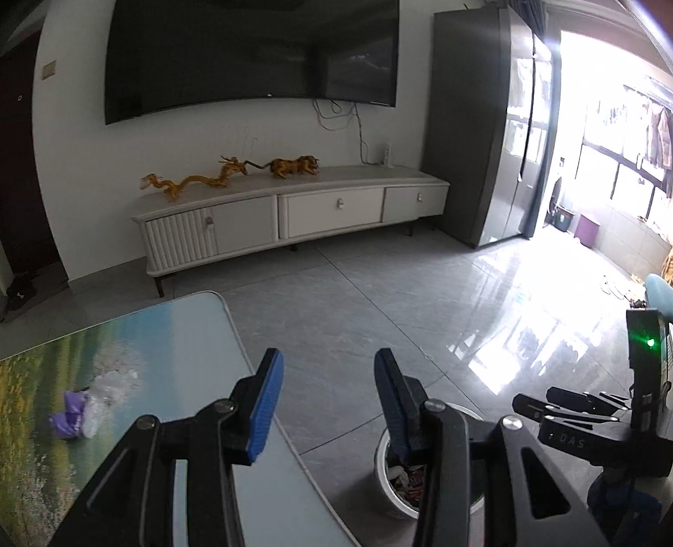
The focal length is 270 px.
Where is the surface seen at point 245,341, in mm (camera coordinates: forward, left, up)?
(892, 322, -239)

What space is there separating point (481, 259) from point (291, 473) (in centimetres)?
170.5

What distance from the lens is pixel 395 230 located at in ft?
5.87

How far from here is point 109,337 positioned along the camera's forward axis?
282 mm

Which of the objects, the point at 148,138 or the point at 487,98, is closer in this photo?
the point at 148,138

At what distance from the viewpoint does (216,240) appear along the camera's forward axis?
106.7cm

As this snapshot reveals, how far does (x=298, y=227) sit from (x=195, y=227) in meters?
0.48

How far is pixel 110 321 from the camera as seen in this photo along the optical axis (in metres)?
0.31

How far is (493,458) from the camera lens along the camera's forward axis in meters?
0.06

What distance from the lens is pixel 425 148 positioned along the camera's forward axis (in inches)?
69.51

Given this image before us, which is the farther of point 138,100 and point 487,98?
point 487,98

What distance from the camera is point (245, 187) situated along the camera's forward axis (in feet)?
3.55

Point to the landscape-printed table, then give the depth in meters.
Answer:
(187, 339), 0.305 meters

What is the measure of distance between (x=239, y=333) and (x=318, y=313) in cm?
31.5

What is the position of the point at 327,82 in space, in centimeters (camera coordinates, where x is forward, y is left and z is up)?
(114.2, 3.7, 99.0)

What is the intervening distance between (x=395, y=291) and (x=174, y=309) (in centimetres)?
100.4

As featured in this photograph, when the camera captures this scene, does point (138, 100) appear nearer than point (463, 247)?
Yes

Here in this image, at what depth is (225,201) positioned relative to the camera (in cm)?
100.2
